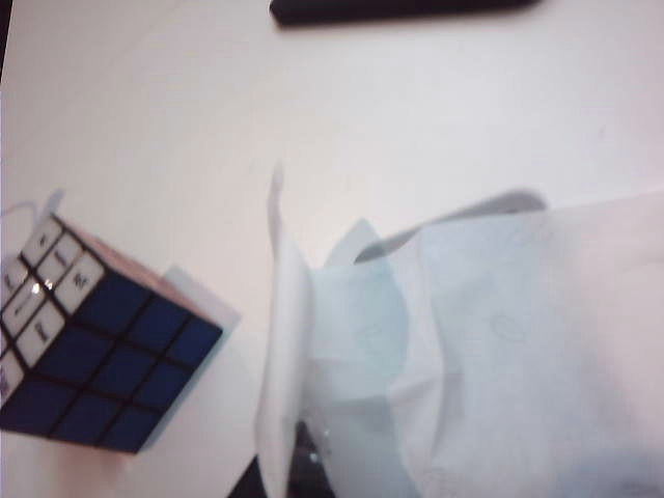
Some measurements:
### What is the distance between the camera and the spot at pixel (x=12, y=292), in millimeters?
~167 millimeters

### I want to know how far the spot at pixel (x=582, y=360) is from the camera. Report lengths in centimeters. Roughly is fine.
~12 centimeters

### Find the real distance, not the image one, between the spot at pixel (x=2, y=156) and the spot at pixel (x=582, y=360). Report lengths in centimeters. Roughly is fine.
~47 centimeters

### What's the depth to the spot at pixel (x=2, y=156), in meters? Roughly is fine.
~0.41 meters

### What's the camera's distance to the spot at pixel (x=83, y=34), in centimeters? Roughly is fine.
~46 centimeters

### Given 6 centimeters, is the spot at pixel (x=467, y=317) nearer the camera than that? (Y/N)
N

